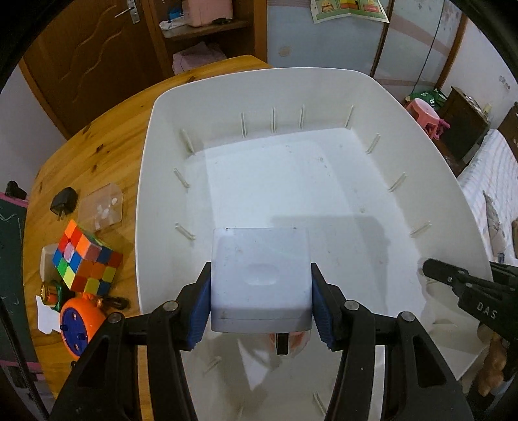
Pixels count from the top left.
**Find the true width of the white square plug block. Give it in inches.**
2.0 inches.

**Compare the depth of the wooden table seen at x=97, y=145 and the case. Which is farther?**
The wooden table.

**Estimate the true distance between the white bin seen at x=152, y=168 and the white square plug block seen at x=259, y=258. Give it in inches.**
4.0 inches.

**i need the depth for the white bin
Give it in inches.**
5.1 inches.

